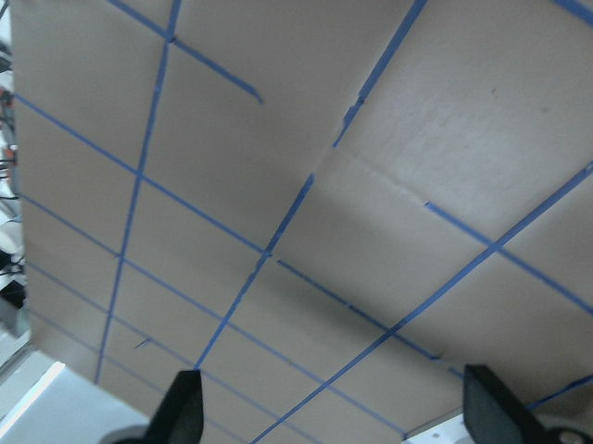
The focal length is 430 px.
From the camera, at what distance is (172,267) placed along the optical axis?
808 mm

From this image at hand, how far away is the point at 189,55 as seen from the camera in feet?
1.734

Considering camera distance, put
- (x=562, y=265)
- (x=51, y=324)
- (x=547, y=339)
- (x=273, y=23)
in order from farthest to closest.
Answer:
1. (x=51, y=324)
2. (x=547, y=339)
3. (x=562, y=265)
4. (x=273, y=23)

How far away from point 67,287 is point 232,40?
77.9 cm

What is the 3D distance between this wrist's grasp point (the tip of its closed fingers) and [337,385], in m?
0.741

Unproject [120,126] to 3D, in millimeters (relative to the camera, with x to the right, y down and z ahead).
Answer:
(-264, -143, 641)

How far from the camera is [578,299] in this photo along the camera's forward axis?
0.540 meters

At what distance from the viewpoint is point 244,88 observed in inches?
20.83

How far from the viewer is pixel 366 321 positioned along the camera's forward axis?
0.707 m

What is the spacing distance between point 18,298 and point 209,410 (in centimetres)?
64.5

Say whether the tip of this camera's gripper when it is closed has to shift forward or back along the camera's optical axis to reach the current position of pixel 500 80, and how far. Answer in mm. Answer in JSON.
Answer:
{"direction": "forward", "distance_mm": 264}

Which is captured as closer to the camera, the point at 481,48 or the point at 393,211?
the point at 481,48

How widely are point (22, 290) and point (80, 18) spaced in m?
0.986

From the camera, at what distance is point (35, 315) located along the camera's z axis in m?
1.173

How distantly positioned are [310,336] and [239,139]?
393 mm

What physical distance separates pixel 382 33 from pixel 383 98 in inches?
2.67

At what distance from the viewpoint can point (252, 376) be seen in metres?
0.951

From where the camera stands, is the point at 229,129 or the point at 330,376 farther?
the point at 330,376

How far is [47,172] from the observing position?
0.769 m

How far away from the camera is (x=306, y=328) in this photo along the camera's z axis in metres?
0.777

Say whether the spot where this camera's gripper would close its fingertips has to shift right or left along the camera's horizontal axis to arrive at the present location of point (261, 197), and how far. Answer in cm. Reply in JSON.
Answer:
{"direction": "left", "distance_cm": 6.5}

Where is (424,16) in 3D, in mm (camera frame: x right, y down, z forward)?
(121, -198, 414)

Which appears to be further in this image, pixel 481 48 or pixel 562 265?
pixel 562 265

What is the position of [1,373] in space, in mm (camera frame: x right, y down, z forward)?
(-868, 443, 1250)

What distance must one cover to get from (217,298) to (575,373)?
59.2 cm

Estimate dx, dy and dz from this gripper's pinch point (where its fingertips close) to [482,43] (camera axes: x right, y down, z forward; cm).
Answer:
(16.4, -22.8, 25.0)

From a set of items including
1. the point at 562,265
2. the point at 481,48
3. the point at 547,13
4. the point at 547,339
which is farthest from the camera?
the point at 547,339
